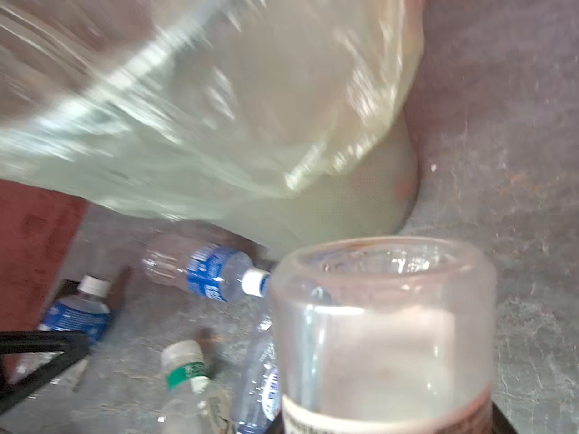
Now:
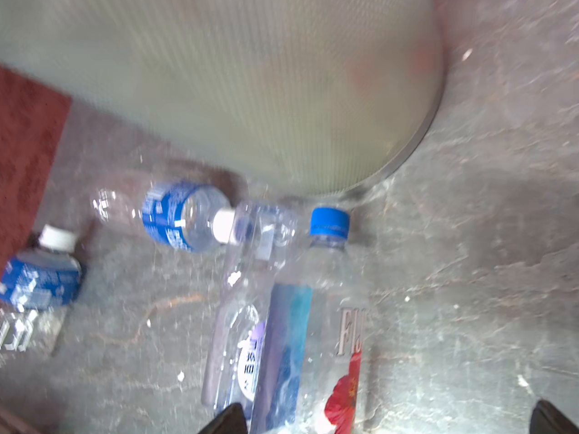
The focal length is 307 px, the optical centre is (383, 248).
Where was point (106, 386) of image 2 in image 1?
[128, 417]
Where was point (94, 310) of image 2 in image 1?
[119, 349]
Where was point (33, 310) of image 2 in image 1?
hidden
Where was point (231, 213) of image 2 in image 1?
[259, 274]
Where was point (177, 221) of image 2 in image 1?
[216, 278]
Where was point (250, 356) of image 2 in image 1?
[273, 385]
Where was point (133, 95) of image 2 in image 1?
[234, 216]
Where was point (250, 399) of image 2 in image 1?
[271, 417]
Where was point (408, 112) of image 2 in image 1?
[393, 211]
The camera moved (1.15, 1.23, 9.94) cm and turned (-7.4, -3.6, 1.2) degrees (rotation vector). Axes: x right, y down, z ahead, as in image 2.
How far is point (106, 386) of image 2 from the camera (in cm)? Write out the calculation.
In image 1: (128, 417)
Lens distortion: small, but non-square pixels can throw off triangulation
Depth by eye ≈ 35.4 cm
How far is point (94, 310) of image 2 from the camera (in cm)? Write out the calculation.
In image 1: (119, 349)
Lens distortion: small, but non-square pixels can throw off triangulation
Depth by eye ≈ 38.9 cm
